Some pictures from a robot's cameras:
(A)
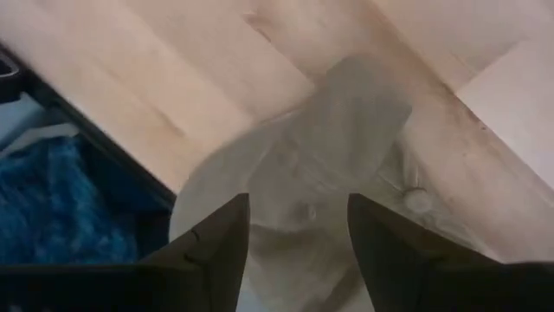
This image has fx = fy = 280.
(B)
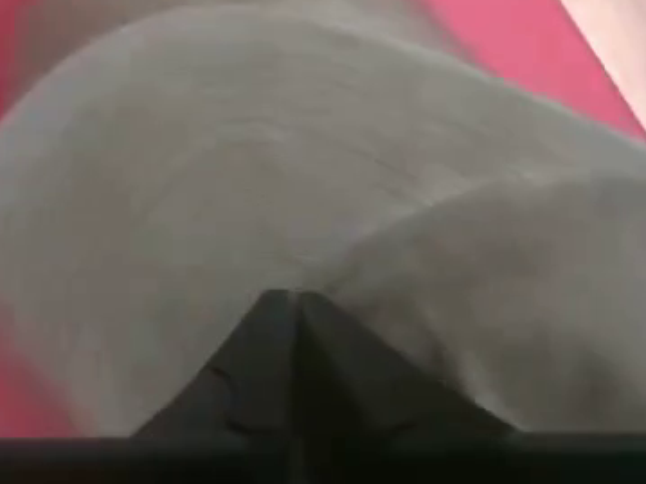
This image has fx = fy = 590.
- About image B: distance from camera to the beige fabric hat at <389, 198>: 12 cm
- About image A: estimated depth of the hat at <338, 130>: 17 cm
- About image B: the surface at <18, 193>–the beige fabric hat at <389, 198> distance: 8 cm
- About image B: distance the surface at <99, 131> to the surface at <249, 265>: 4 cm
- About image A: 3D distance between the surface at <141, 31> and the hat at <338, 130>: 15 cm
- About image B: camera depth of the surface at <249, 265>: 11 cm
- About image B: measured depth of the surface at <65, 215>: 12 cm
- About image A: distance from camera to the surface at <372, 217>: 8 cm
